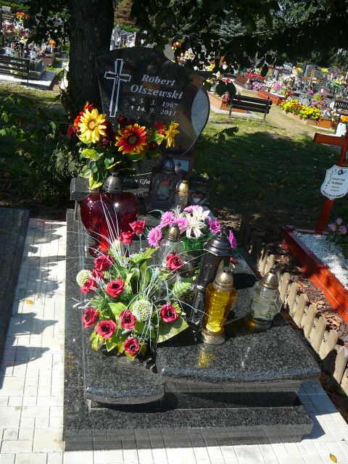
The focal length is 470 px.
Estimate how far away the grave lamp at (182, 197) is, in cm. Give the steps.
Edge pixels: (184, 179), (180, 210)
Physical size ≈ 21.3 cm
Size in the image = √((184 − 180)² + (210 − 179)²) = 31 px
Distance = focal length × physical size ÷ size in the image = 470 × 21.3 ÷ 31 = 322.9 cm
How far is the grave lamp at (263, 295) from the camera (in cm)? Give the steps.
Edge pixels: (273, 267), (259, 331)
Physical size ≈ 28.3 cm
Size in the image = √((273 − 259)² + (331 − 267)²) = 66 px
Distance = focal length × physical size ÷ size in the image = 470 × 28.3 ÷ 66 = 201.5 cm
